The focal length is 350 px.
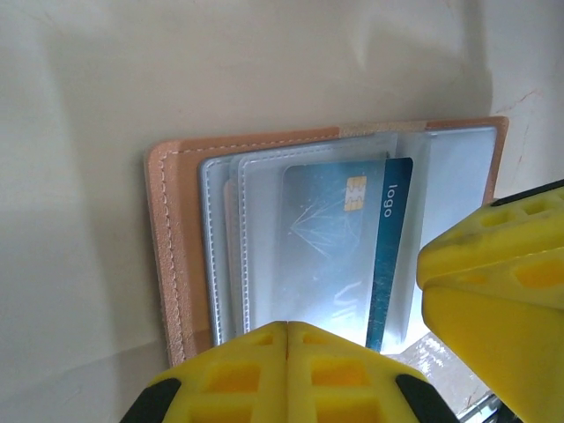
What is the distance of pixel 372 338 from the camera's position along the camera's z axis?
0.141 m

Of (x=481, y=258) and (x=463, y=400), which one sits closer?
(x=481, y=258)

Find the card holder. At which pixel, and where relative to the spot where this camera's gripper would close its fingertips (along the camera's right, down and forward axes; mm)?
(172, 256), offset (-31, -23, 0)

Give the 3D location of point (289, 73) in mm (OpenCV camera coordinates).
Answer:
(2, -39, 98)

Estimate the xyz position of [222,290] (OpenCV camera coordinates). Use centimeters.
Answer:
(-1.7, 2.3, 9.8)

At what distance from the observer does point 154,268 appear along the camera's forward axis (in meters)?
0.094

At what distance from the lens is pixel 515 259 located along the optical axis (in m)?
0.089

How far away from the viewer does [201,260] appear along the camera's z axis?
0.096 metres

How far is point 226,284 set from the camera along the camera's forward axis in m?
0.098

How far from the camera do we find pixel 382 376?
64mm

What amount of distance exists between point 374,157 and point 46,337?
0.105 m

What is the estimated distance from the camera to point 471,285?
0.086 m

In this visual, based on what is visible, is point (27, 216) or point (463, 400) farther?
point (463, 400)

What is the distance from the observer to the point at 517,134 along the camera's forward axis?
180 mm

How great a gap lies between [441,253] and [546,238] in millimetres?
29

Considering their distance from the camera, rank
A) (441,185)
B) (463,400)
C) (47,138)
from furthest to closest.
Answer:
(463,400) > (441,185) > (47,138)

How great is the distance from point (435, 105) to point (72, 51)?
0.407 feet
